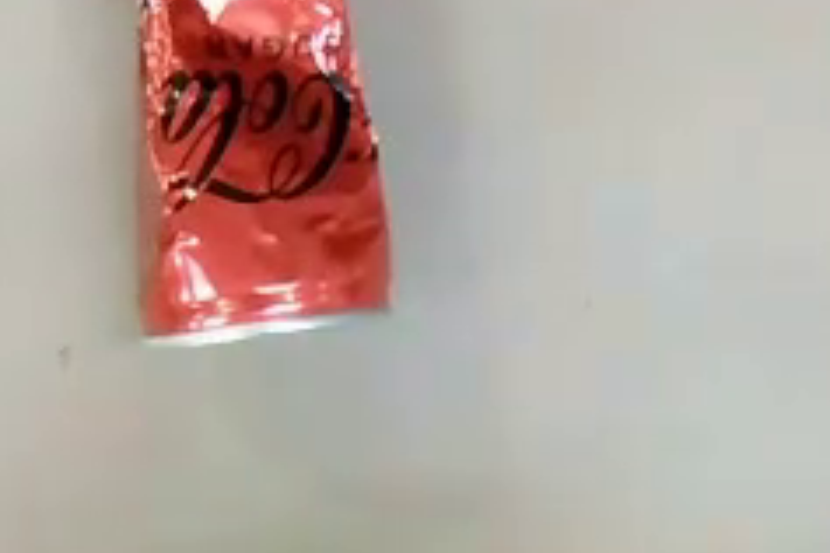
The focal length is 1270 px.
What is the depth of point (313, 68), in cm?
24.6
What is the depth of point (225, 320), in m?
0.245
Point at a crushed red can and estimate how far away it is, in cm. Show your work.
Pixel: (260, 183)
Edge pixels: (140, 37), (344, 5)
Size in pixels = sqrt((344 - 140)^2 + (37 - 5)^2) = 206 px
Real size ≈ 4.1 cm
Distance from the camera = focal length * real size / size in pixels = 1270 * 4.1 / 206 = 25.3 cm
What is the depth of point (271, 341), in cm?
28.9
